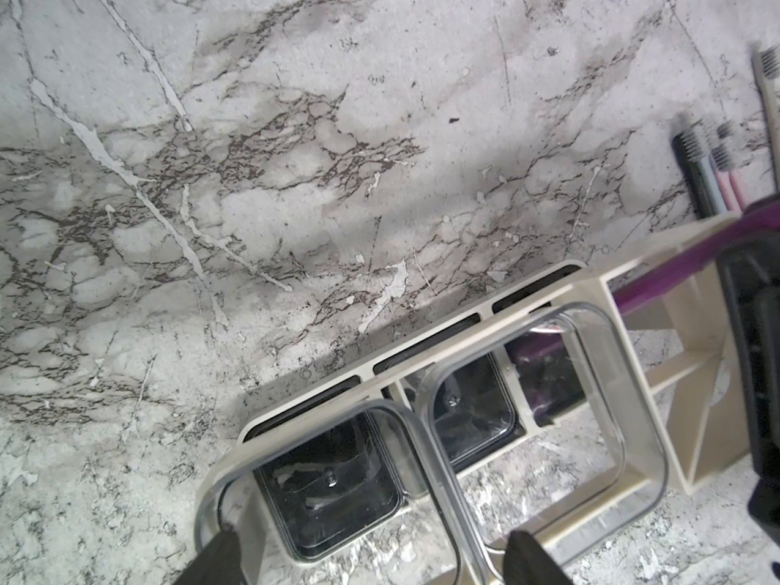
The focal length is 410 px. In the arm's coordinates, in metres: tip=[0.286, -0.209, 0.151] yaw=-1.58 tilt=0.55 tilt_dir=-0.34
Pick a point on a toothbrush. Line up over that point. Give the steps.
Toothbrush: pixel (766, 60)
Going straight down, the gripper lands at: (317, 427)
Offset right in the picture ≈ 0.317 m
Offset up in the picture ≈ 0.232 m
Picture right, in the arm's axes = (cos(yaw), sin(yaw)) = (cos(-1.58), sin(-1.58)) = (-0.009, -1.000)
Picture up, in the arm's axes = (-sin(yaw), cos(yaw)) = (1.000, -0.009)
Move = offset right × picture right + offset up × picture up = 0.317 × (-0.009, -1.000) + 0.232 × (1.000, -0.009) = (0.229, -0.319) m
Goal = tip + move = (0.286, -0.209) + (0.229, -0.319) = (0.515, -0.528) m
Distance to move = √(0.229² + (-0.319)²) = 0.393 m
Lined up before moving (within 0.02 m)? 0.393 ≥ 0.02, so no
